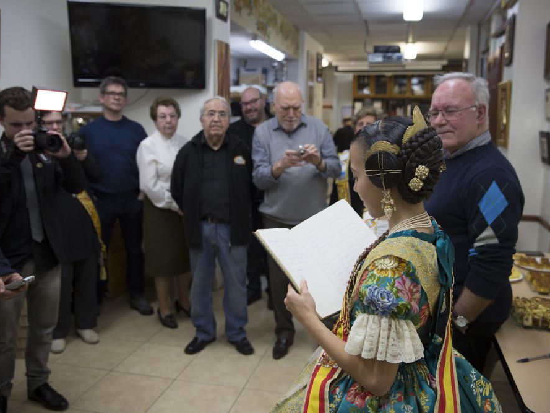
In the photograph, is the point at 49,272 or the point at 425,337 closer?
the point at 425,337

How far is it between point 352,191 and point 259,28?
3.79 meters

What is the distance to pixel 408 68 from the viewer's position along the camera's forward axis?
12.5m

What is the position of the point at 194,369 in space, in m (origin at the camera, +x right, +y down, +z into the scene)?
(-0.50, 1.01, 3.17)

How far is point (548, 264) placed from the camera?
2789mm

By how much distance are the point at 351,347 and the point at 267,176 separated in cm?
217

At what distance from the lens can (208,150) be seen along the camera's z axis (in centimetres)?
334

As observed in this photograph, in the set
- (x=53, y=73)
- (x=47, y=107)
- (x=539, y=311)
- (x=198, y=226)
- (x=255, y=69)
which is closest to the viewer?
(x=539, y=311)

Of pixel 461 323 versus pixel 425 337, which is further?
pixel 461 323

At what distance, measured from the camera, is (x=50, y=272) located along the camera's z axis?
8.47 feet

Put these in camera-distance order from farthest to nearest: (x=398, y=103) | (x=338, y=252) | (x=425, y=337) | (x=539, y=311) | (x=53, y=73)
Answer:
(x=398, y=103) > (x=53, y=73) > (x=539, y=311) > (x=338, y=252) > (x=425, y=337)

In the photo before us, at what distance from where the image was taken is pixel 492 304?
192 cm

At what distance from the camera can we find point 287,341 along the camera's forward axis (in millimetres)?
3415

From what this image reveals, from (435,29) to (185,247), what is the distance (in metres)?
6.47

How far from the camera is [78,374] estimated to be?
3090 millimetres

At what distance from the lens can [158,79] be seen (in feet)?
14.6

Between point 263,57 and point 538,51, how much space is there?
6.69 metres

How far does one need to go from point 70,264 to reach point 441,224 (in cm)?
239

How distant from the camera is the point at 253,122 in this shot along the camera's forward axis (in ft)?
14.4

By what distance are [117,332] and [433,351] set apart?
9.63ft

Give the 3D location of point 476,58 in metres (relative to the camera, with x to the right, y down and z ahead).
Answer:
(3.17, -2.32, 8.00)

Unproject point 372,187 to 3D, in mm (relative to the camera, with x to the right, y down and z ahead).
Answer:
(243, -46, 1267)

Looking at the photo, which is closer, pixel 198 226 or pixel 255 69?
pixel 198 226
